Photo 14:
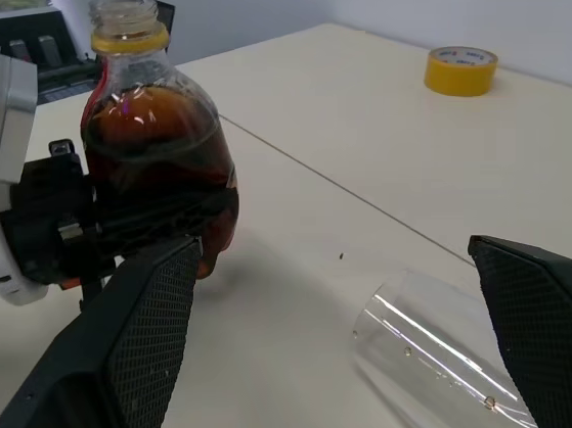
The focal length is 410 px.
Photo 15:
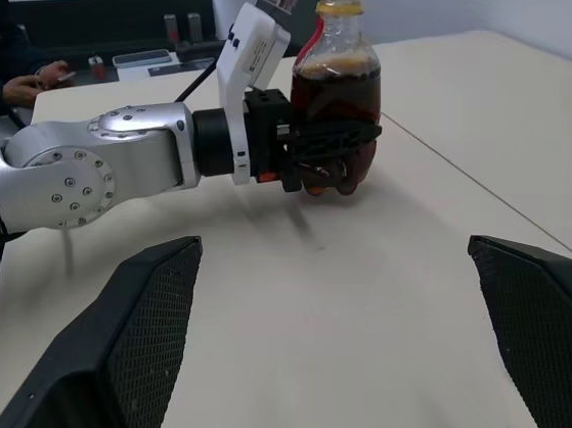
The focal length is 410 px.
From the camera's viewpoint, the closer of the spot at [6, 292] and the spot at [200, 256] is the spot at [200, 256].
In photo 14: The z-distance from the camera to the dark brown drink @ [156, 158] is 18 cm.
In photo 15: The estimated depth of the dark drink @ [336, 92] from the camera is 28 cm.
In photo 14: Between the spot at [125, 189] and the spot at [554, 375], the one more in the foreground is the spot at [554, 375].
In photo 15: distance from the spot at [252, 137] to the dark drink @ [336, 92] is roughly 7 cm
